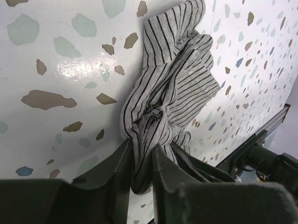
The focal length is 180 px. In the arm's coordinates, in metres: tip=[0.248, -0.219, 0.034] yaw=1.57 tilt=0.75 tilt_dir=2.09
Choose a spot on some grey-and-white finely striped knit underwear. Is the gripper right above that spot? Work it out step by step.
Grey-and-white finely striped knit underwear: at (172, 89)
Going straight down, the gripper lands at: (124, 129)
Offset right in the image ≈ 0.030 m
Offset up in the image ≈ 0.041 m
Image right, in the arm's axes = (cos(yaw), sin(yaw)) = (cos(1.57), sin(1.57)) = (0.001, 1.000)
Image up, in the arm's axes = (-sin(yaw), cos(yaw)) = (-1.000, 0.001)
Move = offset right × image right + offset up × image up = 0.030 × (0.001, 1.000) + 0.041 × (-1.000, 0.001) = (-0.041, 0.030) m
Goal = tip + move = (0.248, -0.219) + (-0.041, 0.030) = (0.207, -0.189) m
Distance to move = √((-0.041)² + 0.030²) = 0.051 m
Lined up (within 0.02 m)? 0.051 ≥ 0.02, so no
